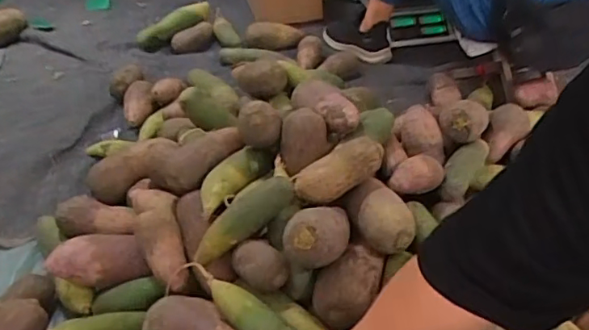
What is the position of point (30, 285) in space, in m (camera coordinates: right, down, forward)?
(-0.404, 0.185, 0.874)

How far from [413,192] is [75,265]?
1.698 ft

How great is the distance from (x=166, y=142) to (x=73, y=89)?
52.2 centimetres

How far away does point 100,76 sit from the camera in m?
1.488

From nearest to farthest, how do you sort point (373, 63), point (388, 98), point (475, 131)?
point (475, 131) < point (388, 98) < point (373, 63)

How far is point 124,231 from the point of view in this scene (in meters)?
0.916

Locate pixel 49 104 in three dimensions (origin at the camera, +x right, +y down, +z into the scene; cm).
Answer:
(-60.8, -15.1, 142.2)

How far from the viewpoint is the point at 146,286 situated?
85.7 cm

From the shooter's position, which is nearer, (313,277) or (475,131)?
(313,277)

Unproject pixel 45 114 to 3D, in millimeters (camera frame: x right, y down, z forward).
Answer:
(-600, -121, 1381)

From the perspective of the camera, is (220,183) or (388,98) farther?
(388,98)

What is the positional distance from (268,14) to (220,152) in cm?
139.4

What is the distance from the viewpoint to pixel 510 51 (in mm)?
1068

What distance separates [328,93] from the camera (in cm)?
91.7

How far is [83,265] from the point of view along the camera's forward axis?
843 millimetres

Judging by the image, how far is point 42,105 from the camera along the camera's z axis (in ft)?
4.660

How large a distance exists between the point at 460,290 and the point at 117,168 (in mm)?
819

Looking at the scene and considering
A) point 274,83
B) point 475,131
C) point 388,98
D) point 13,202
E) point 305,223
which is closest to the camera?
point 305,223

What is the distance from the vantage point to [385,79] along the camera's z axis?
4.633 ft

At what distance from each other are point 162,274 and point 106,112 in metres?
0.560

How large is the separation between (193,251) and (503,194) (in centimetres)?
60.6

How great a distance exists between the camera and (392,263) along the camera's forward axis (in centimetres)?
78.4

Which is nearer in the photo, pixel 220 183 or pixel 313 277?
pixel 313 277
